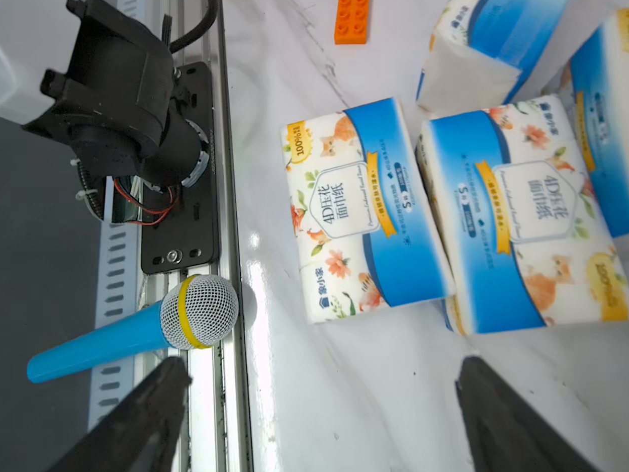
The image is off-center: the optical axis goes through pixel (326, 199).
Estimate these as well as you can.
Using camera axes x right, y down, z forward, what displacement in millimetres would take the gripper's fingertips to the blue toy microphone? Answer: -135, 51, 158
